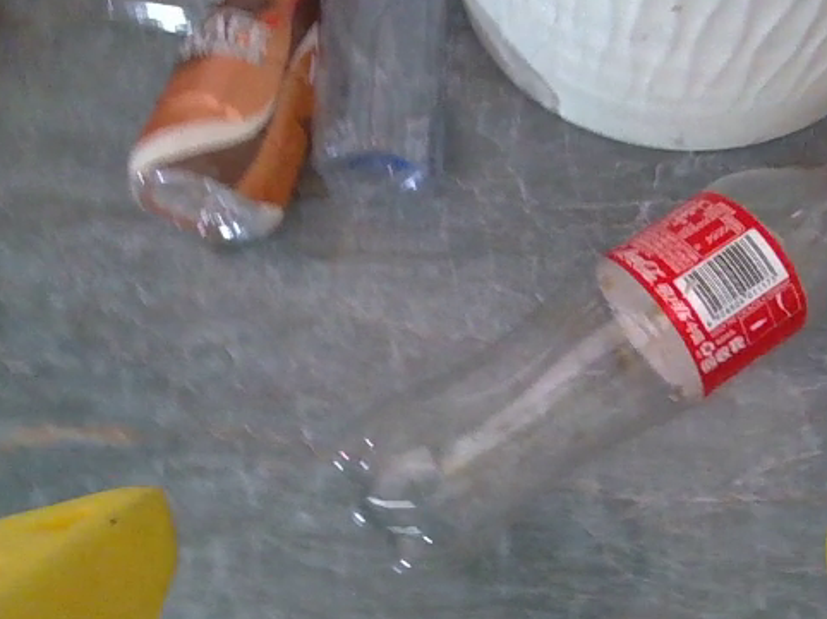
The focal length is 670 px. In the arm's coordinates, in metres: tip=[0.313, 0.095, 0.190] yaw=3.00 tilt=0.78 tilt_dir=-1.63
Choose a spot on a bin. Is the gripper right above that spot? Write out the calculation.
Bin: at (716, 0)
Going straight down, the gripper lands at: (535, 503)
Error right in the image ≈ 0.057 m
Error up in the image ≈ 0.137 m
Image right, in the arm's axes = (cos(yaw), sin(yaw)) = (cos(3.00), sin(3.00)) = (-0.990, 0.141)
Image up, in the arm's axes = (-sin(yaw), cos(yaw)) = (-0.141, -0.990)
Move = error right × image right + error up × image up = 0.057 × (-0.990, 0.141) + 0.137 × (-0.141, -0.990) = (-0.076, -0.128) m
Goal = tip + move = (0.313, 0.095) + (-0.076, -0.128) = (0.237, -0.033) m
Length of the move = √((-0.076)² + (-0.128)²) = 0.149 m
Lined up (within 0.02 m)? 0.149 ≥ 0.02, so no
